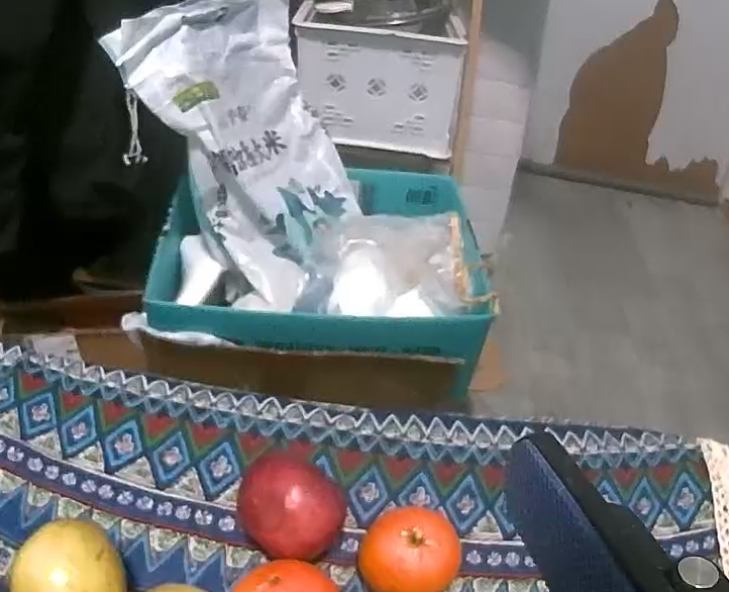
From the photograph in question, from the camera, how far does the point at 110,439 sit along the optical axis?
1.374ft

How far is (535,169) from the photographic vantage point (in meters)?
1.710

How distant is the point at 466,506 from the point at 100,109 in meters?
0.574

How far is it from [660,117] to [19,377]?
1699 mm

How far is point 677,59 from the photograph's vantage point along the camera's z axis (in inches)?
57.77

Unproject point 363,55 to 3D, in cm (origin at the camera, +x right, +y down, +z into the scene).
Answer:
(0.6, -29.9, 74.1)

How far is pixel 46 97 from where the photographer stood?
62.6 centimetres

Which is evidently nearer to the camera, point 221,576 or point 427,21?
point 221,576

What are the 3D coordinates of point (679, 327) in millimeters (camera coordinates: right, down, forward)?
(687, 74, 1228)

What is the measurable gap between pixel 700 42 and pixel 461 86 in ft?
3.687

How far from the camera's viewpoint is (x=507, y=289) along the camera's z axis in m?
1.272

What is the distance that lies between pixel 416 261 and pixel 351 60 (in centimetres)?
28.7

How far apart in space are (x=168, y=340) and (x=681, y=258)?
4.352ft

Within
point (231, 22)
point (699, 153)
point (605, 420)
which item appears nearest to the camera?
point (231, 22)

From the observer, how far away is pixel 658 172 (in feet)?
5.497

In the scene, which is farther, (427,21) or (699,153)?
(699,153)

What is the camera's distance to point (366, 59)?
0.743 m

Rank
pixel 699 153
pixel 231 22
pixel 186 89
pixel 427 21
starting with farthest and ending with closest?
pixel 699 153 → pixel 427 21 → pixel 231 22 → pixel 186 89

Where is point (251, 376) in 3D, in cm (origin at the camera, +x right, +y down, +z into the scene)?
(-11.4, 8.3, 63.0)

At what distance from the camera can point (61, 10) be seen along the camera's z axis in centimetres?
56.4

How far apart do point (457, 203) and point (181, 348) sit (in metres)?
0.377

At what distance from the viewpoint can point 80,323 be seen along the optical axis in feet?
2.861
